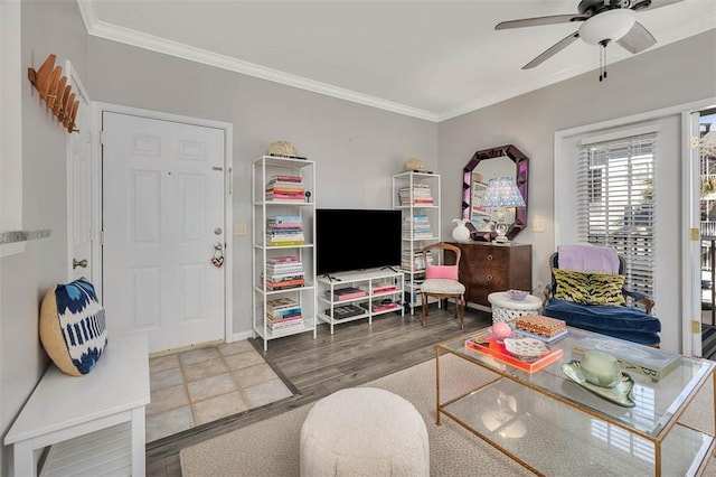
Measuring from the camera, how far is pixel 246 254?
3.15 metres

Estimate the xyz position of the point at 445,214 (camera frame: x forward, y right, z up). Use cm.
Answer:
(450, 123, 34)

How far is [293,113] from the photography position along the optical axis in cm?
338

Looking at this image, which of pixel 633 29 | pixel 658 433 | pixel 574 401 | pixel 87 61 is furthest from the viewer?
pixel 87 61

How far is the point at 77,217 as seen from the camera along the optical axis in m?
2.10

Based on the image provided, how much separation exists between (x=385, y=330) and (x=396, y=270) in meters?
0.85

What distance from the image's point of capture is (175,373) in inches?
97.3

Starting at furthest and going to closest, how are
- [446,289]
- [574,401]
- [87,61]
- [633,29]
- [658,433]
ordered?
[446,289] > [87,61] > [633,29] > [574,401] > [658,433]

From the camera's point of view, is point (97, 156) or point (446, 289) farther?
point (446, 289)

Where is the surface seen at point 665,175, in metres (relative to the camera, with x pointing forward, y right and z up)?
(2.74, 2.62, 0.54)

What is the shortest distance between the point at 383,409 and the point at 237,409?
117cm

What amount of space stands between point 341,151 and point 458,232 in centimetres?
169

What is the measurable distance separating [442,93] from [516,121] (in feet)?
2.98

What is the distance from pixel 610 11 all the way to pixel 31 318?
10.2 ft

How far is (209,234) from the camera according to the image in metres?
2.99

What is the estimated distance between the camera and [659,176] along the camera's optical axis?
2775 mm

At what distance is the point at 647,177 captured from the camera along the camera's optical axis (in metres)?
2.85

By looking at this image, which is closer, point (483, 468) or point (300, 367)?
point (483, 468)

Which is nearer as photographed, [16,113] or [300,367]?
[16,113]

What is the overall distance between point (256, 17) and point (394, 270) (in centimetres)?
283

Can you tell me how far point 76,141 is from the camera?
6.82 ft

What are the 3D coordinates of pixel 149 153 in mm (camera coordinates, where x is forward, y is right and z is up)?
(2717, -1765, 714)

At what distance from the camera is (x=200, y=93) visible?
9.51 ft
